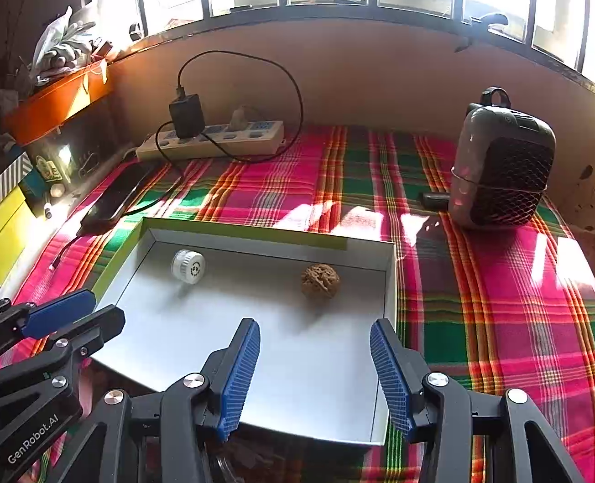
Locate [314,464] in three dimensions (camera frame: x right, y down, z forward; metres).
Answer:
(0.008, 0.135, 0.131)

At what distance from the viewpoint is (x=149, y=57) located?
1.315ft

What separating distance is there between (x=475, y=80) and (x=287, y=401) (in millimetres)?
505

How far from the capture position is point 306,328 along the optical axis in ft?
0.653

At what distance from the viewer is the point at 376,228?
0.884 ft

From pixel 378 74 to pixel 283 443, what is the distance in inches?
18.95

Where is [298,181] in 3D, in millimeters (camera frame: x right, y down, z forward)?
(0, -73, 335)

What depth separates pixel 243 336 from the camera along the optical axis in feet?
0.331

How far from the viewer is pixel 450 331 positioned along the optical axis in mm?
186

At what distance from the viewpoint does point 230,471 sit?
0.114m

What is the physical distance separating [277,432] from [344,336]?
0.288 feet

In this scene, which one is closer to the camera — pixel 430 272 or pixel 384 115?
pixel 430 272

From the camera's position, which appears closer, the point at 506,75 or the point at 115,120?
the point at 506,75

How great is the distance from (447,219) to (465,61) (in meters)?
0.286

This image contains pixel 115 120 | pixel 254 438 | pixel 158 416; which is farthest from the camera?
pixel 115 120

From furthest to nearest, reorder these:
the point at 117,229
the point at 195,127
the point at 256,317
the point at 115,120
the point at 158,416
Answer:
the point at 115,120, the point at 195,127, the point at 117,229, the point at 256,317, the point at 158,416

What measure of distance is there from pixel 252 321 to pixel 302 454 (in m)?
0.103

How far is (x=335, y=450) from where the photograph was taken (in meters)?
0.136

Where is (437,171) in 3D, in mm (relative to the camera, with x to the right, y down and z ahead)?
(191, -98, 344)

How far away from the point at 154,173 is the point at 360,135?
1.091 feet

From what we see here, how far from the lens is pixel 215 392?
0.071m

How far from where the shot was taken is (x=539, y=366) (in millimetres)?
147

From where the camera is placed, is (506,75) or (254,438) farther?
(506,75)
